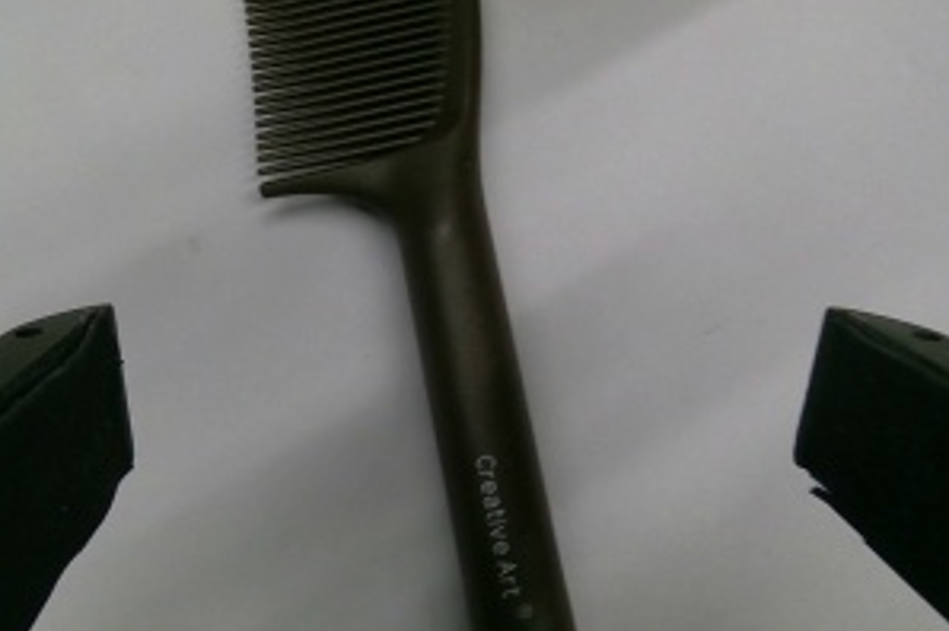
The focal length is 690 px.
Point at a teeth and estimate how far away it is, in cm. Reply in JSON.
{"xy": [348, 1], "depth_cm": 15.1}
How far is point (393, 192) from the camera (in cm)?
14.1
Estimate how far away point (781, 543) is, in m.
0.140
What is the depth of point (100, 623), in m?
0.136
